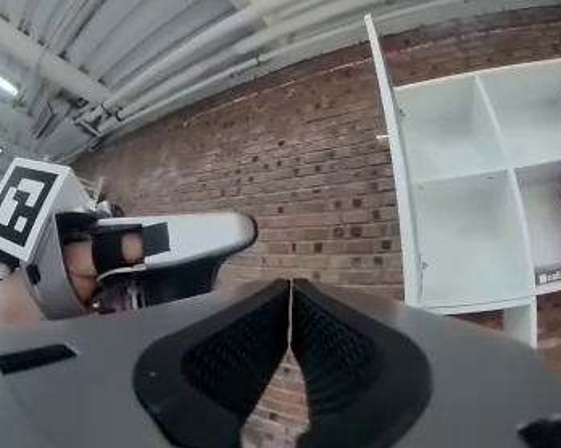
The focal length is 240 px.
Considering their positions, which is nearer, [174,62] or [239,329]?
[239,329]

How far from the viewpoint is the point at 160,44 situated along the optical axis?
4.884 ft

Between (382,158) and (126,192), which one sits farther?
(126,192)

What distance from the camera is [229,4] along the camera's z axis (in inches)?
45.33

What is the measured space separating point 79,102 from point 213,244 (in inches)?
131.51

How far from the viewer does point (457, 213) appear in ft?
2.294

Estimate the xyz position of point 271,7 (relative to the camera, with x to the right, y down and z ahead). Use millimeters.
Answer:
(-60, -1016, 865)

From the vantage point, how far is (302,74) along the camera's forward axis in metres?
1.230

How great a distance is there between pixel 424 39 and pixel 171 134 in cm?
186.9

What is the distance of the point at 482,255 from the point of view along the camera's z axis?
0.646m

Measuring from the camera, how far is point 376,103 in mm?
975

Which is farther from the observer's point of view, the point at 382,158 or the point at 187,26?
the point at 187,26

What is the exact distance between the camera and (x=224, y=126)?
1468 millimetres

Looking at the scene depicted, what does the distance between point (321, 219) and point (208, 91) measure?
1.330 m

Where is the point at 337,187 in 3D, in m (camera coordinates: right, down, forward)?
(0.246, -0.151, 1.020)

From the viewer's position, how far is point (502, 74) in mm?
481

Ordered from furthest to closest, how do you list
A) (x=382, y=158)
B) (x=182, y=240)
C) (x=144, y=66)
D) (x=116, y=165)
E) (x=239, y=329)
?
1. (x=116, y=165)
2. (x=144, y=66)
3. (x=382, y=158)
4. (x=182, y=240)
5. (x=239, y=329)

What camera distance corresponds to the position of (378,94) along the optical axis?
97.7cm

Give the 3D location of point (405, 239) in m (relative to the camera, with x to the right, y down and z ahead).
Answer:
(0.177, 0.028, 0.328)

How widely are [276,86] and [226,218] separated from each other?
1.420m

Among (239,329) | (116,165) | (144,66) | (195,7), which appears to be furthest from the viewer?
(116,165)

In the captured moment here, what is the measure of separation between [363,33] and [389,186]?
34.70 inches

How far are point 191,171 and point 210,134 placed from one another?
0.918 feet
